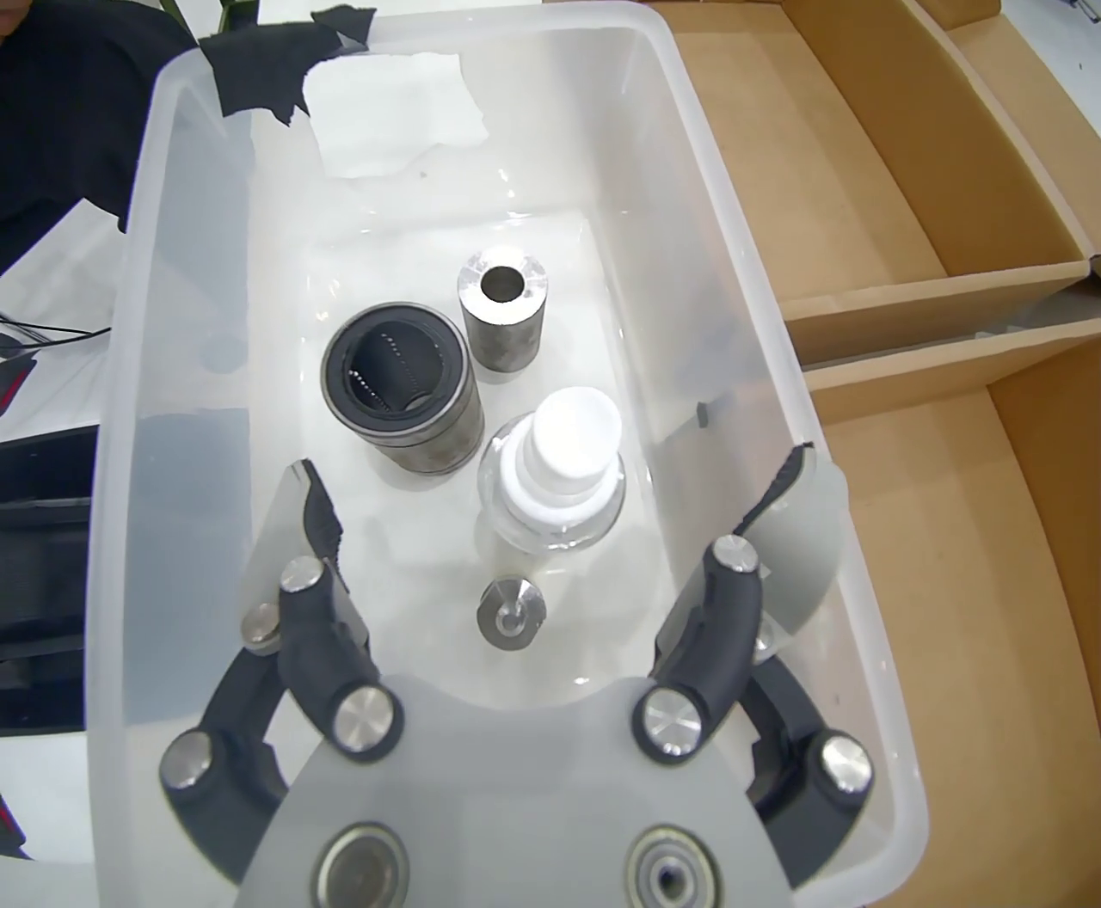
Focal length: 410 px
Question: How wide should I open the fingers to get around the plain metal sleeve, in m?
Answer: 0.035 metres

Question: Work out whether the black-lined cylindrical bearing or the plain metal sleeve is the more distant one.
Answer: the black-lined cylindrical bearing

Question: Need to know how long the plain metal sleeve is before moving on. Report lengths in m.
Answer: 0.058 metres

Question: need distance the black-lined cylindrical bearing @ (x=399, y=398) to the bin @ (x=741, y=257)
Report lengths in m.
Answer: 0.152 metres

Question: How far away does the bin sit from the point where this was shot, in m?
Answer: 0.126 metres

